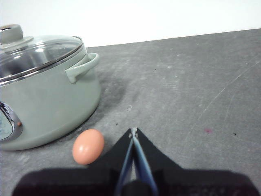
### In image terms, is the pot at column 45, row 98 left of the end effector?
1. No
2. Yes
2.

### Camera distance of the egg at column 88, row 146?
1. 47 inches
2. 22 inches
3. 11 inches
3.

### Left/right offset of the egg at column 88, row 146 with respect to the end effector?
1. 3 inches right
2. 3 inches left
2.

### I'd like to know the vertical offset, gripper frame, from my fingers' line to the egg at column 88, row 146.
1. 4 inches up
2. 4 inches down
2.

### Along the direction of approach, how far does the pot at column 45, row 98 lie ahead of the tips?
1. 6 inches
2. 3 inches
1.

